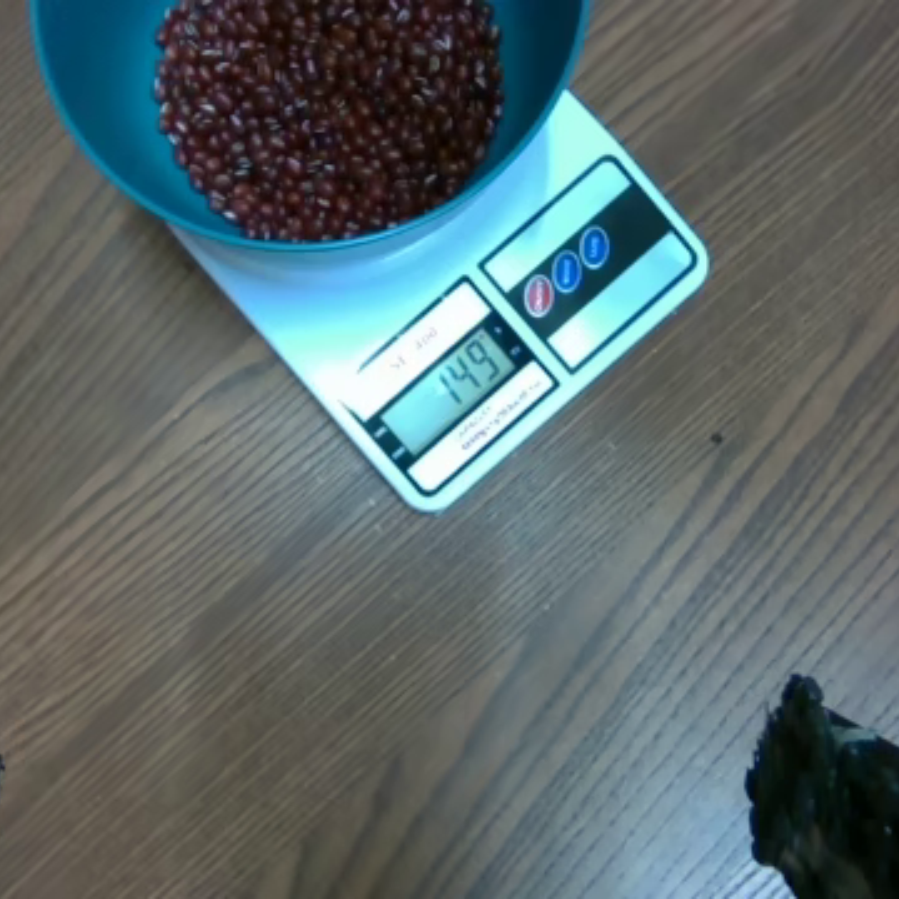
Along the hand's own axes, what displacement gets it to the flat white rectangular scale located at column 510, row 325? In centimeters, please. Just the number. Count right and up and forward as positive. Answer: [4.8, -2.2, 23.2]
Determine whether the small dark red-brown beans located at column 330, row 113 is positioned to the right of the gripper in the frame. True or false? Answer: False.
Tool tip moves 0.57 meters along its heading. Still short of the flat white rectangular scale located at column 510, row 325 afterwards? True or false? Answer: False.
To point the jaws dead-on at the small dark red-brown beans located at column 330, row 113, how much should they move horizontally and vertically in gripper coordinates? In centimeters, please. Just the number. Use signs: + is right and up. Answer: [-2.0, 5.3]
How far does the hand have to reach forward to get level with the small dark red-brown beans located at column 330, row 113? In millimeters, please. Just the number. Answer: 238
